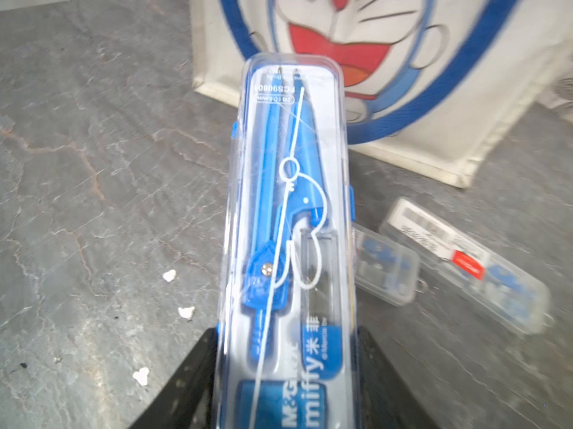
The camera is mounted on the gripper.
Tell me how far into the scene the surface at (415, 311) sits, measured from the camera. [centimetres] Number only. -> 18.8
Tell me how far into the scene the surface at (516, 253) sits, measured from the camera. [centimetres] Number only. -> 22.0
Tell me how far into the scene the surface at (159, 335) sits, measured from the camera. [centimetres] Number only. -> 16.6
Tell me how far into the scene the surface at (328, 143) sits, measured from the camera. [centimetres] Number only. -> 10.3
Tell me how far into the scene the surface at (413, 239) sits, measured from the camera. [centimetres] Number only. -> 19.7
Tell me how far into the scene the surface at (364, 263) sits, measured from the camera. [centimetres] Number only. -> 18.5
